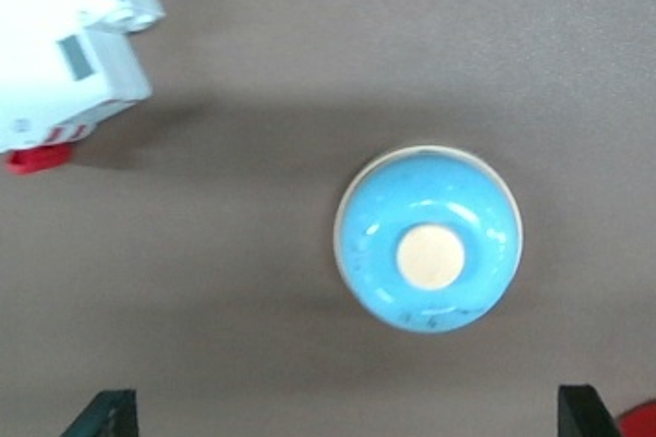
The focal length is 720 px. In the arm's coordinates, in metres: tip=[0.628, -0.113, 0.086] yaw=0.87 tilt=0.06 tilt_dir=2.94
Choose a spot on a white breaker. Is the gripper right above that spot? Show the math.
White breaker: pixel (4, 43)
Spot straight below the gripper: (365, 313)
Error right in the image ≈ -0.109 m
Error up in the image ≈ 0.087 m
Image right, in the arm's axes = (cos(yaw), sin(yaw)) = (cos(0.87), sin(0.87)) = (0.645, 0.764)
Image up, in the arm's axes = (-sin(yaw), cos(yaw)) = (-0.764, 0.645)
Move = error right × image right + error up × image up = -0.109 × (0.645, 0.764) + 0.087 × (-0.764, 0.645) = (-0.137, -0.027) m
Target = tip + move = (0.628, -0.113) + (-0.137, -0.027) = (0.491, -0.140) m
Distance to move = √((-0.137)² + (-0.027)²) = 0.140 m
Lined up (within 0.02 m)? 0.140 ≥ 0.02, so no
